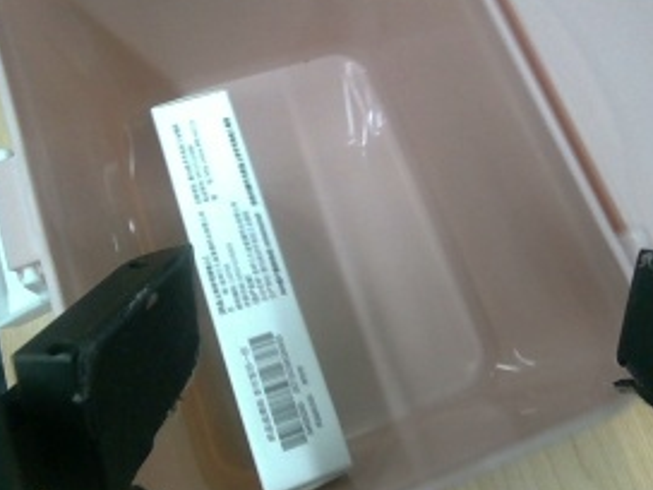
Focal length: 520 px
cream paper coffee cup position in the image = Cream paper coffee cup not found.
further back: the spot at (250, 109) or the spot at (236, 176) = The spot at (250, 109).
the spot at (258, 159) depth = 289 millimeters.
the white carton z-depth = 173 millimeters.
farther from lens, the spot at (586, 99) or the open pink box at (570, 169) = The spot at (586, 99).
